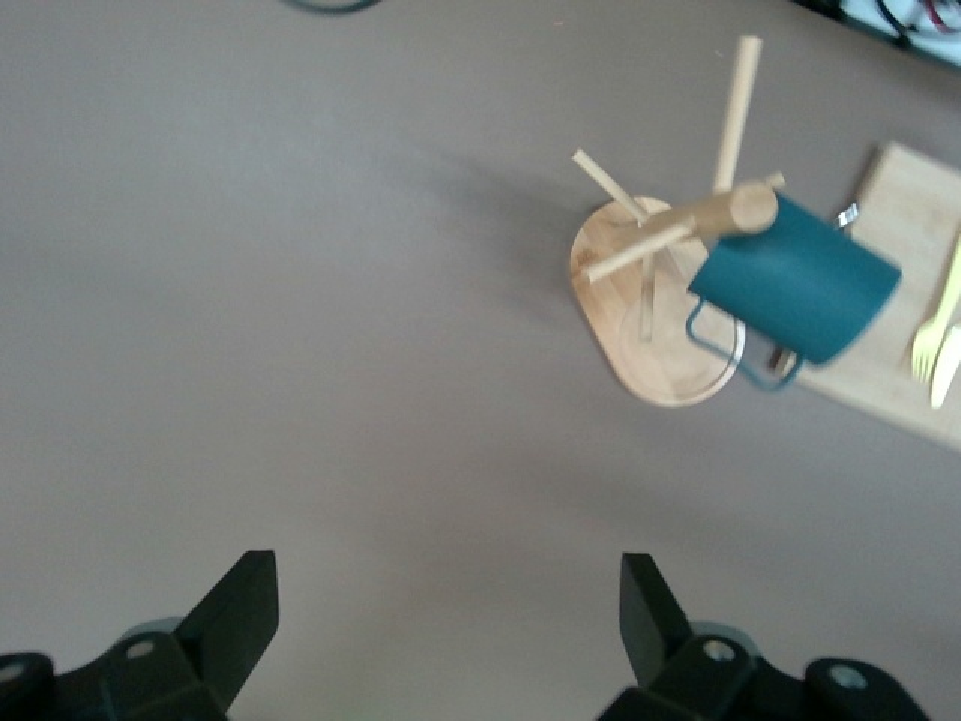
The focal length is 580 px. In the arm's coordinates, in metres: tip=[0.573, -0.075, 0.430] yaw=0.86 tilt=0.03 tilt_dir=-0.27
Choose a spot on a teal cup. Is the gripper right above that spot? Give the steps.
Teal cup: at (799, 281)
Where the gripper would land: (469, 377)
Offset right in the picture: about 0.192 m
Offset up in the picture: about 0.087 m
Picture right, in the arm's axes = (cos(yaw), sin(yaw)) = (cos(0.86), sin(0.86)) = (0.652, 0.758)
Picture up, in the arm's axes = (-sin(yaw), cos(yaw)) = (-0.758, 0.652)
Move = offset right * picture right + offset up * picture up = 0.192 * (0.652, 0.758) + 0.087 * (-0.758, 0.652) = (0.059, 0.202) m
New position = tip + move = (0.573, -0.075) + (0.059, 0.202) = (0.632, 0.127) m
Distance to move = sqrt(0.059^2 + 0.202^2) = 0.210 m
Lined up (within 0.02 m)? 0.210 >= 0.02, so no
